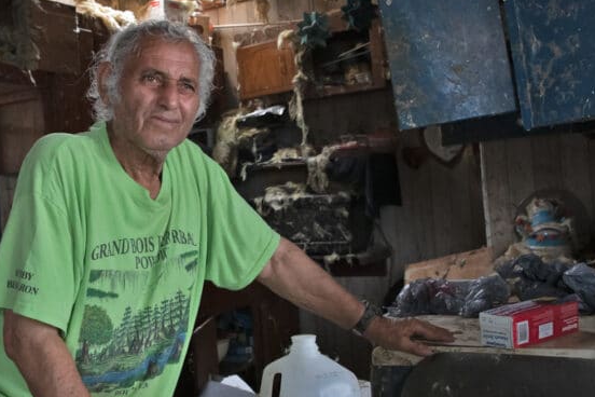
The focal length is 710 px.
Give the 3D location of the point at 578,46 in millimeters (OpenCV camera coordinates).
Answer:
(883, -482, 2406)

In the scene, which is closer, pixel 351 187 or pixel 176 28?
pixel 176 28

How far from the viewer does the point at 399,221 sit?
5.46 metres

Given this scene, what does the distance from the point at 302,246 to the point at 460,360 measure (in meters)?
3.43

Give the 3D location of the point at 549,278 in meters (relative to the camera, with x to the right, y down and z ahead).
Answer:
(0.92, 0.30, 2.77)

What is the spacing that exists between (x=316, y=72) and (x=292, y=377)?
370cm

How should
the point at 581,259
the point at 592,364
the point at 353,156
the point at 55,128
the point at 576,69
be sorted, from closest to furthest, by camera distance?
the point at 592,364 < the point at 576,69 < the point at 581,259 < the point at 55,128 < the point at 353,156

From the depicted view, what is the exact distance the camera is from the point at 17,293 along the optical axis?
4.22 feet

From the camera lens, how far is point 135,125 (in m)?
1.58

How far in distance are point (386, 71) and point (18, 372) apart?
3.93 metres

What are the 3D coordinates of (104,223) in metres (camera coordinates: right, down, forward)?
(-0.41, 0.05, 1.48)

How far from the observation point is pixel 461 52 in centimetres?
261

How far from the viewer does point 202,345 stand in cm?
415

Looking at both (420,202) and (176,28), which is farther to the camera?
(420,202)

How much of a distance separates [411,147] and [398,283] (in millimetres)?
1000

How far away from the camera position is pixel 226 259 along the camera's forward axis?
6.07 feet

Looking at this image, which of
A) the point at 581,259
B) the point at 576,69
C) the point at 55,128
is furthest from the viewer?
the point at 55,128

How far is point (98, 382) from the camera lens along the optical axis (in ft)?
4.96

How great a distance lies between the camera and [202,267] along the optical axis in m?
1.78

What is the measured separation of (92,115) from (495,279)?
9.49 feet

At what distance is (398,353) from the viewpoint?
87.2 inches

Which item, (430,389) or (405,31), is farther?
(405,31)

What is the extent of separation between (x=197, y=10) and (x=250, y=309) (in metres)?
2.52
